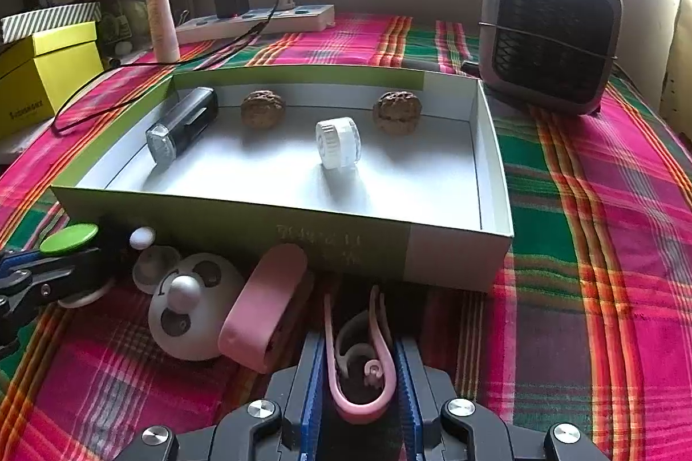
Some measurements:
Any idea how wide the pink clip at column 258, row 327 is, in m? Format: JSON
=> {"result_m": 0.022}
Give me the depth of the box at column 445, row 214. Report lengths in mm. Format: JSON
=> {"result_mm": 171}
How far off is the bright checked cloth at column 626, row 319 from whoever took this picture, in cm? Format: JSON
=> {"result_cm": 12.9}
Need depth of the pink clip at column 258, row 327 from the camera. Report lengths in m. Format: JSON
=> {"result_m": 0.112}
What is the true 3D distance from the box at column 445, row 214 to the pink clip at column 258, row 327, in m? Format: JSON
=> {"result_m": 0.106}
